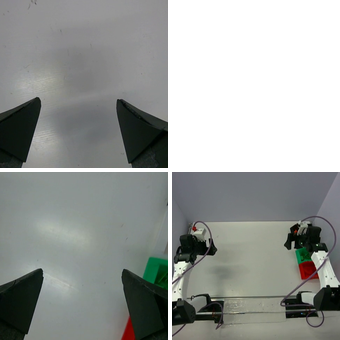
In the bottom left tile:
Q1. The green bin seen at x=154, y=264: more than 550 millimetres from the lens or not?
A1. No.

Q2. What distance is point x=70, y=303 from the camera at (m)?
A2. Approx. 0.363 metres.

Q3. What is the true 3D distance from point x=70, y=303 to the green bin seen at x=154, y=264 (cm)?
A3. Approx. 22.5 centimetres.

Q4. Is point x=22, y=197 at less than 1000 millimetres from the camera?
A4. Yes.

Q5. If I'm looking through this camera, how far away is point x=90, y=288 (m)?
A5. Approx. 0.354 metres.

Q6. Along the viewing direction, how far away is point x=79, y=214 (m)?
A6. Approx. 0.374 metres.

